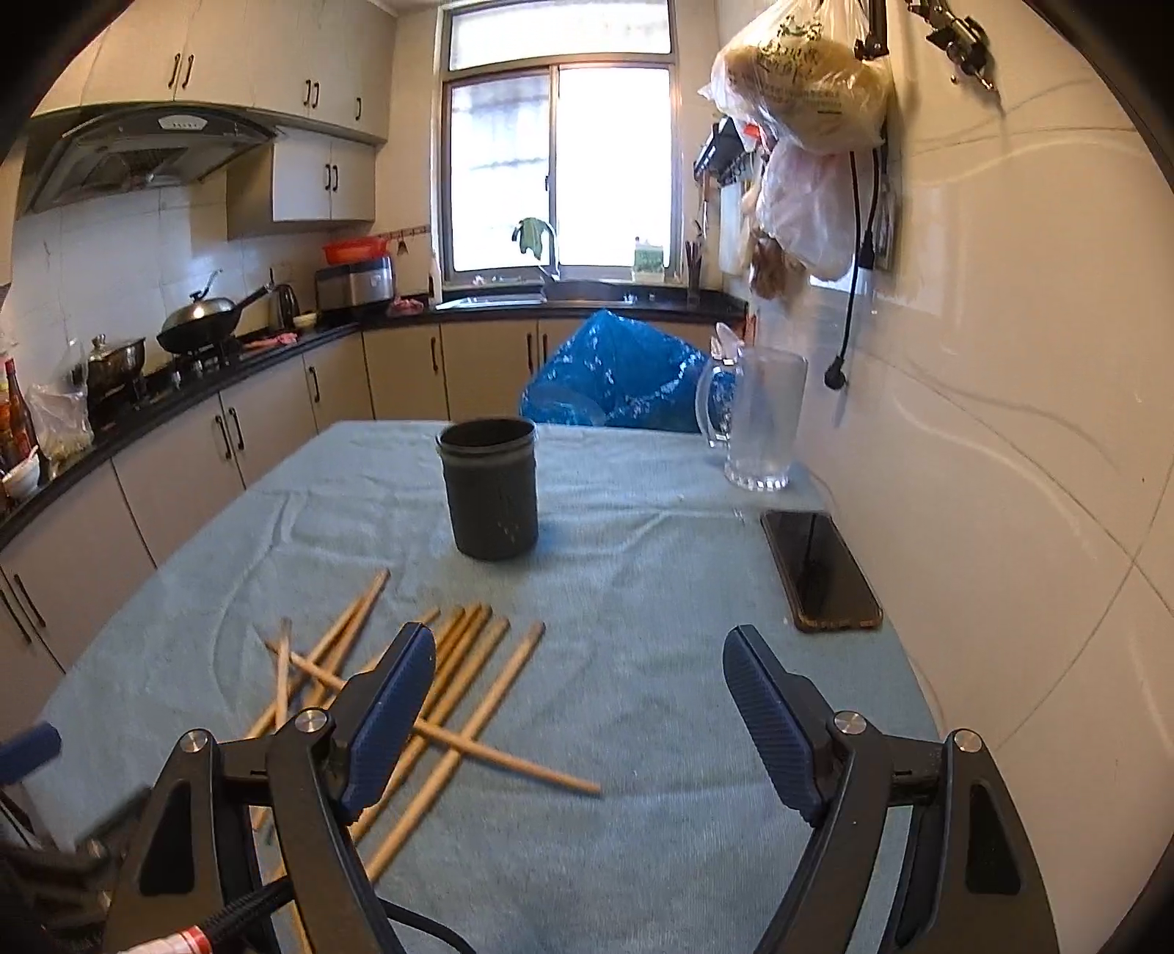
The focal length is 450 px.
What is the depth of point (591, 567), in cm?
36.7
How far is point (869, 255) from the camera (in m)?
0.462
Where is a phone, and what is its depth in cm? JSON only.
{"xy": [821, 569], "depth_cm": 34.6}
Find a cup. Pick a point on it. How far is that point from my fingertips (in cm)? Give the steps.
Where the fingertips would meet: at (582, 632), depth ≈ 12.9 cm
Cup: at (489, 487), depth ≈ 33.9 cm
Forward = object depth − fingertip depth = 33.9 − 12.9 = 21.0 cm
Right of the fingertips ≈ -6.9 cm
Down from the fingertips ≈ -5.2 cm
Total distance = √(forward² + right² + down²) = √(21.0² + (-6.9)² + (-5.2)²) = 22.7 cm
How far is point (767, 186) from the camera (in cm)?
53.2
